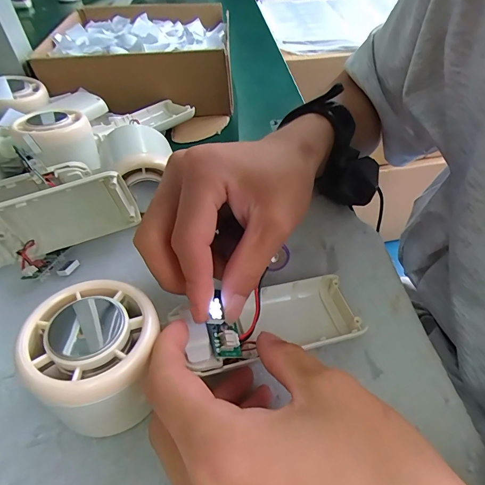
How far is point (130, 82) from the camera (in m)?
0.40
